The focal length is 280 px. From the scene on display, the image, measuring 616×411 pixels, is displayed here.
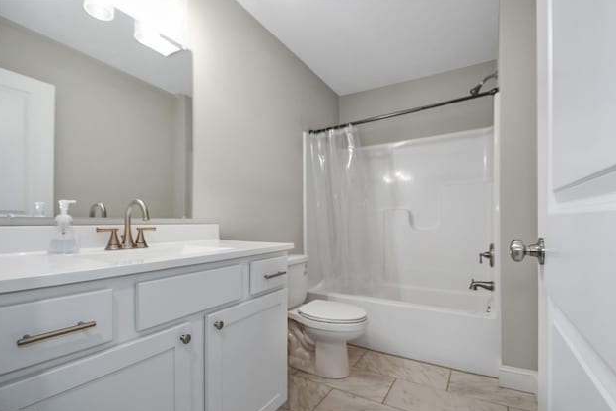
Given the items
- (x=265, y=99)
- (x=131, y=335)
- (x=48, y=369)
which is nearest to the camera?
(x=48, y=369)

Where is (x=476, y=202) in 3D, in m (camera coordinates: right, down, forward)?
(1.41, -0.02, 2.35)

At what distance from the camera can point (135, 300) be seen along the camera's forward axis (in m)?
0.75

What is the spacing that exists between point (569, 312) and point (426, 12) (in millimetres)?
2112

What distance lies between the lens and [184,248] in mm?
1297

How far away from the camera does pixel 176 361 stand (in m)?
0.85

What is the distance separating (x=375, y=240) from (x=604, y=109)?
7.42 feet

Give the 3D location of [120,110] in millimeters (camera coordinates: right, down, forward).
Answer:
(-851, -430, 1288)

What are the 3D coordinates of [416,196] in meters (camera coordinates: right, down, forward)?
(1.01, -0.08, 2.61)

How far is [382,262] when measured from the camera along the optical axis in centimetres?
257

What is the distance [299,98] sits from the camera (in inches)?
97.7

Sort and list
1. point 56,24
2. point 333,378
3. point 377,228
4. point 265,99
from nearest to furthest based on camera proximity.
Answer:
point 56,24
point 333,378
point 265,99
point 377,228

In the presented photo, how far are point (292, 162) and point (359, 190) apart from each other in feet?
2.05

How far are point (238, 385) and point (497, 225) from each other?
161 centimetres

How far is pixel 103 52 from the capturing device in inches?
48.9

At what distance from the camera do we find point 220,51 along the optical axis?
175 cm

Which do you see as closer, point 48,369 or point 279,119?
point 48,369

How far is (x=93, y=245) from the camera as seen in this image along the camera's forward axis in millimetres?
1141

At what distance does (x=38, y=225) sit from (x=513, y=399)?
2.30m

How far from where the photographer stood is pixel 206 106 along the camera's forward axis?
164 centimetres

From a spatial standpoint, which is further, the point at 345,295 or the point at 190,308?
the point at 345,295

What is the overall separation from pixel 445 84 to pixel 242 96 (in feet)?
6.47
